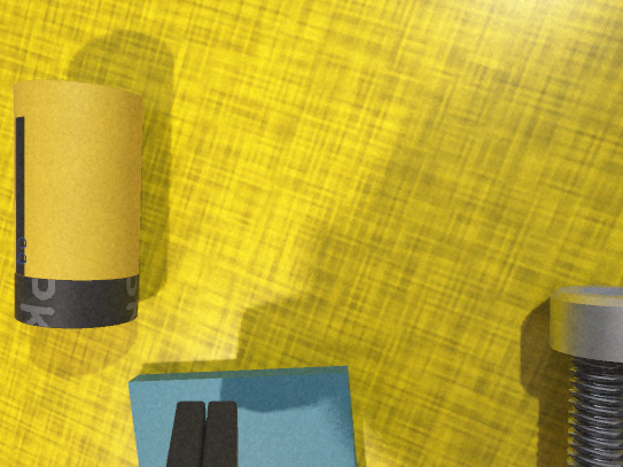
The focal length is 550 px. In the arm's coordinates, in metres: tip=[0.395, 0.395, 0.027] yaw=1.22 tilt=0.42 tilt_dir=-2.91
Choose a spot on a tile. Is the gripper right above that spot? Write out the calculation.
Tile: at (275, 452)
Going straight down, the gripper lands at: (230, 403)
Error right in the picture: about 0.013 m
Error up in the picture: about -0.013 m
Picture right, in the arm's axes = (cos(yaw), sin(yaw)) = (cos(1.22), sin(1.22)) = (0.344, 0.939)
Picture up, in the arm's axes = (-sin(yaw), cos(yaw)) = (-0.939, 0.344)
Move = error right * picture right + error up * picture up = 0.013 * (0.344, 0.939) + (-0.013) * (-0.939, 0.344) = (0.017, 0.008) m
Target = tip + move = (0.395, 0.395) + (0.017, 0.008) = (0.412, 0.403) m
Distance to move = sqrt(0.017^2 + 0.008^2) = 0.019 m
Lined up (within 0.02 m)? 0.019 < 0.02, so yes
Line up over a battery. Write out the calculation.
Battery: at (76, 203)
Going straight down, the gripper lands at: (230, 403)
Error right in the picture: about -0.032 m
Error up in the picture: about 0.056 m
Picture right, in the arm's axes = (cos(yaw), sin(yaw)) = (cos(1.22), sin(1.22)) = (0.344, 0.939)
Picture up, in the arm's axes = (-sin(yaw), cos(yaw)) = (-0.939, 0.344)
Move = error right * picture right + error up * picture up = -0.032 * (0.344, 0.939) + 0.056 * (-0.939, 0.344) = (-0.064, -0.011) m
Target = tip + move = (0.395, 0.395) + (-0.064, -0.011) = (0.331, 0.384) m
Distance to move = sqrt((-0.064)^2 + (-0.011)^2) = 0.065 m
Lined up to begin with (within 0.02 m)? 0.065 >= 0.02, so no
